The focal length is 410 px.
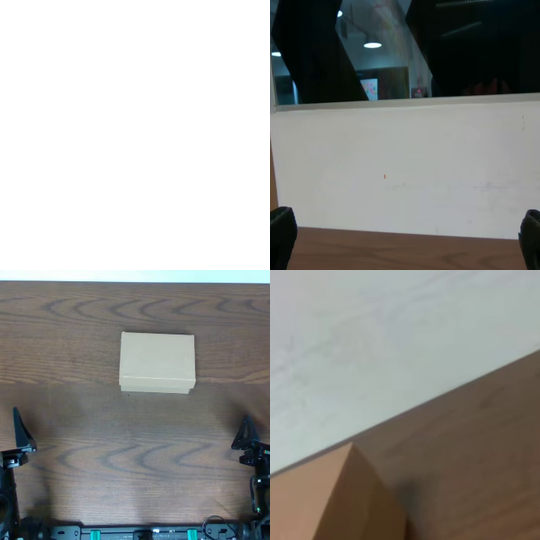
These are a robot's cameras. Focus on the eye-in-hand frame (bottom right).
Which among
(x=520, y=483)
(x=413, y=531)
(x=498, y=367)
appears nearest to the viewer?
(x=520, y=483)

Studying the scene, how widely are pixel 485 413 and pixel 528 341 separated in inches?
5.84

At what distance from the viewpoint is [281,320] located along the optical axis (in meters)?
0.60

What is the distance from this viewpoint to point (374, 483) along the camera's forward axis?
38.9cm

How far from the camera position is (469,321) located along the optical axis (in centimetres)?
58.4

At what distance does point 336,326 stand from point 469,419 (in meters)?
0.22

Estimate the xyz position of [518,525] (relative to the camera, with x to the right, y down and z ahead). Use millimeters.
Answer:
(95, 100, 328)

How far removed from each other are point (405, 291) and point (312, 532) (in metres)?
0.38

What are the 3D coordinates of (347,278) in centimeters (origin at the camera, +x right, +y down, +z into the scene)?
(-7.0, -16.1, 56.7)

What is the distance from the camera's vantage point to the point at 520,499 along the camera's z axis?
35.3 cm

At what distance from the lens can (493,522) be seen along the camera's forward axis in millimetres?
346

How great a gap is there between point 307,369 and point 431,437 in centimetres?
20.9

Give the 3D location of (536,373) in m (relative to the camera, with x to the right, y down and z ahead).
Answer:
(0.177, -0.043, 0.537)

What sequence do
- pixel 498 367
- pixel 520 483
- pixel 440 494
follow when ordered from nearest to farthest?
pixel 520 483, pixel 440 494, pixel 498 367

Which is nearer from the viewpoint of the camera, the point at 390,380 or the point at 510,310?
the point at 510,310

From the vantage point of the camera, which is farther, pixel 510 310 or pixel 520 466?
pixel 510 310

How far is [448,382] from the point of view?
2.054ft

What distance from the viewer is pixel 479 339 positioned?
0.59 m

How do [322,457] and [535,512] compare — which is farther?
[322,457]

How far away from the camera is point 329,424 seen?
0.67 m

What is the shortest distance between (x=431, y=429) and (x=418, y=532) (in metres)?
0.19

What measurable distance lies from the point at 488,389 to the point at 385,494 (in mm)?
247

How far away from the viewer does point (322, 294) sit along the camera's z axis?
1.896 feet
